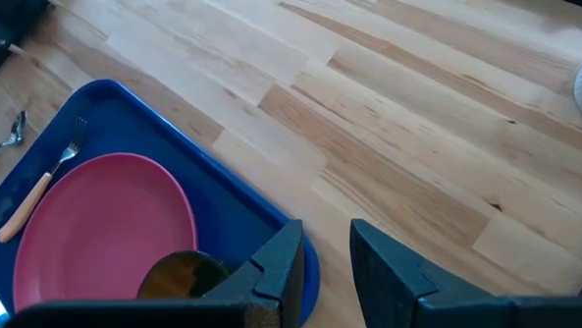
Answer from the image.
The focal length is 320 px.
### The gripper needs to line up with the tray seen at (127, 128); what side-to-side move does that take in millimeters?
257 millimetres to the left.

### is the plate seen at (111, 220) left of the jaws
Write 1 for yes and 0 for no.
1

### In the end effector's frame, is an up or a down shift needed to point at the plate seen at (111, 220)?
Down.

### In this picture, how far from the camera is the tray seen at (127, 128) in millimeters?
455 millimetres.

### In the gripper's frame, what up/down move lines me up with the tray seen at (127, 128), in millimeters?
38 millimetres down.

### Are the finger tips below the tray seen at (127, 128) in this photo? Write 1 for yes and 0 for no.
1.

